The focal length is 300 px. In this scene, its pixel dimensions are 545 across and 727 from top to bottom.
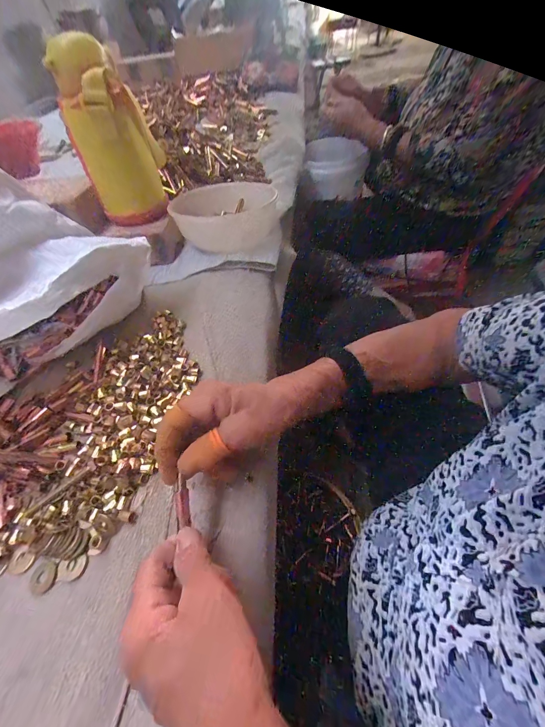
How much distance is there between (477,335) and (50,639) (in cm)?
40.5

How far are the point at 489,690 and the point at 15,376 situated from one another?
18.67 inches

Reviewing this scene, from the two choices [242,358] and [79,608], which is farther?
[242,358]

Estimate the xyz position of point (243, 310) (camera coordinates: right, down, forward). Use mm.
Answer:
(-37, -69, 387)

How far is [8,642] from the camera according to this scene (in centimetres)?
21.0

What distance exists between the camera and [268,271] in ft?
1.355

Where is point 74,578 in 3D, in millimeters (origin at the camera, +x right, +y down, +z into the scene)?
(-152, 165, 229)

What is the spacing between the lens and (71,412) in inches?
12.26

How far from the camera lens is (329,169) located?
76.9 centimetres

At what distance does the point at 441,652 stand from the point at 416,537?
0.094 m

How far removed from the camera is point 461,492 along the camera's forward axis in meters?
0.242

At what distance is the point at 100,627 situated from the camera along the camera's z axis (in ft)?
0.680

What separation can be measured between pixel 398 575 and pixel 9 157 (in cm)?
71.0

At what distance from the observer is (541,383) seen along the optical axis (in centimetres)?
22.2

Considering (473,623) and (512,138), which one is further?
(512,138)

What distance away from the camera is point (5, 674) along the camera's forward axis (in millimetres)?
199

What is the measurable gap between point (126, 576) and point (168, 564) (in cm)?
6.0

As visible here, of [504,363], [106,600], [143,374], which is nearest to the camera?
[106,600]

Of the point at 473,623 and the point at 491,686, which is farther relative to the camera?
the point at 473,623

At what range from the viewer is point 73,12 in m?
0.795

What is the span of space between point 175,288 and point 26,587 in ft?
1.119

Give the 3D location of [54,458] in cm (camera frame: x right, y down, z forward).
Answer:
(-20.8, 9.1, 28.5)

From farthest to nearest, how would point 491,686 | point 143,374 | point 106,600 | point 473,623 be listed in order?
point 143,374 > point 106,600 > point 473,623 > point 491,686
